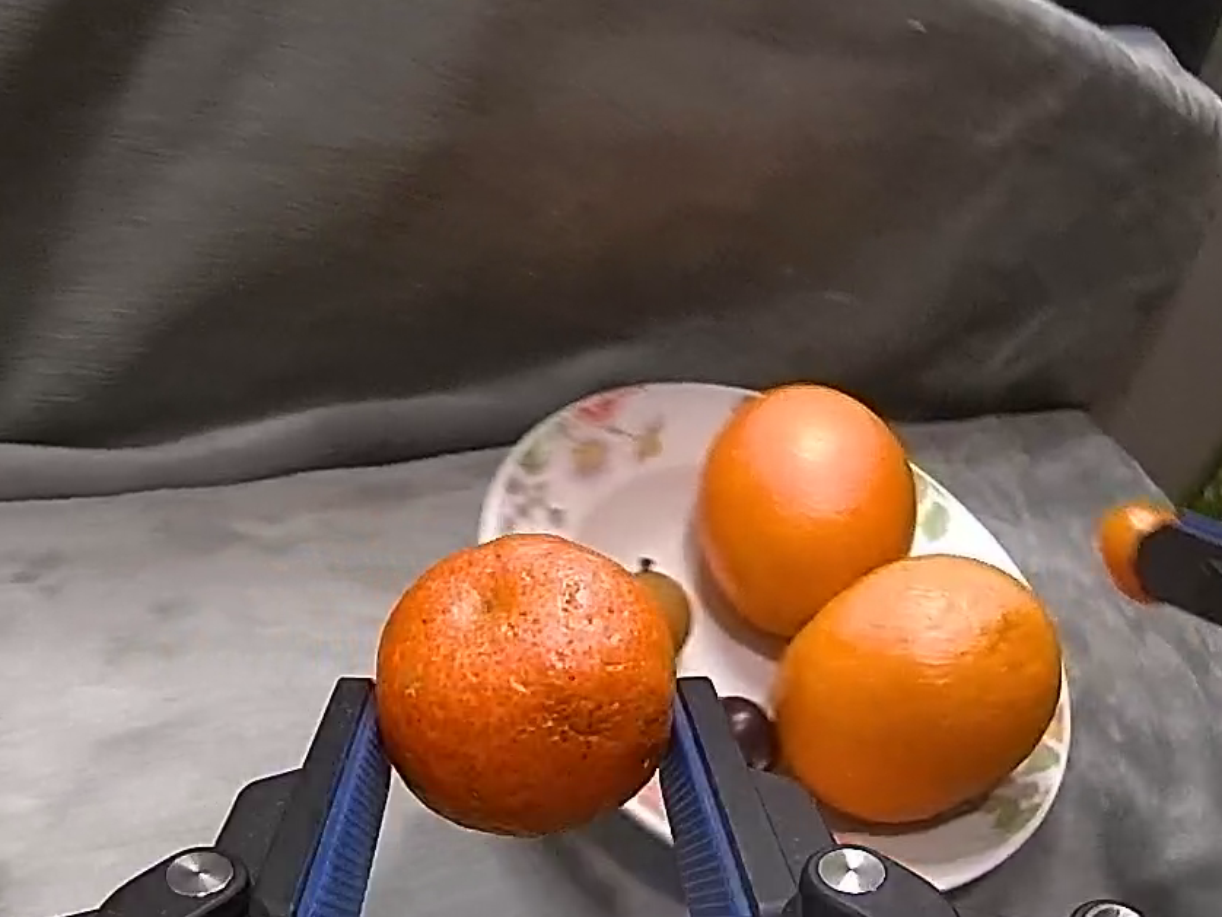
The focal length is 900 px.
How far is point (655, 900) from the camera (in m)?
0.19
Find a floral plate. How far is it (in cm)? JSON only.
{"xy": [602, 473], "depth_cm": 26.7}
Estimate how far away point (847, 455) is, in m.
0.23
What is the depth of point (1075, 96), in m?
0.28
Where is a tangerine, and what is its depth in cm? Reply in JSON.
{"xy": [522, 677], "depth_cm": 10.0}
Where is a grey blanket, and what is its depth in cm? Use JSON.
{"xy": [101, 98], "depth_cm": 18.7}
